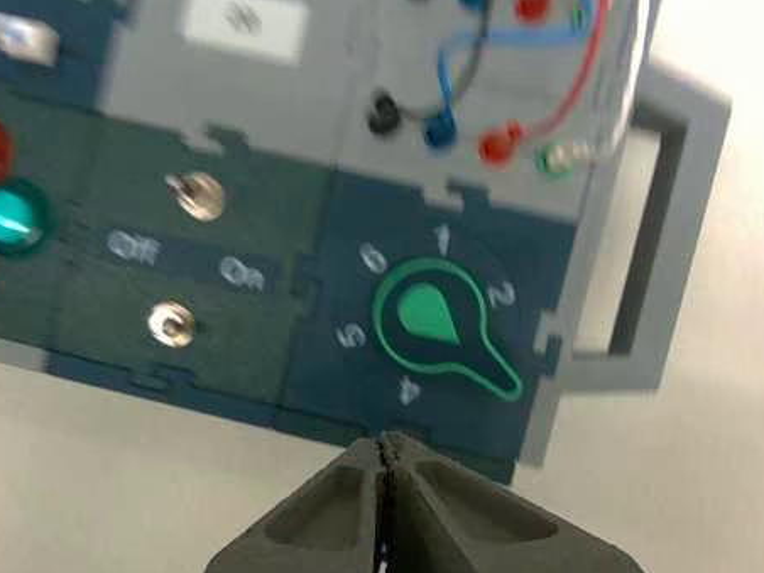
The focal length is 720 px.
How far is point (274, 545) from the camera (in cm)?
8.7
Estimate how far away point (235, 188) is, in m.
0.29
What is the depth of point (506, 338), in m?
0.29
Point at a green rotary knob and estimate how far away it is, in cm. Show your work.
Position in the image: (428, 311)
Edges: (393, 359), (488, 319)
Apparent size = √((488 − 393)² + (359 − 319)²) = 103 px
Actual size ≈ 3.8 cm
Distance = focal length × actual size / apparent size = 720 × 3.8 / 103 = 26.6 cm
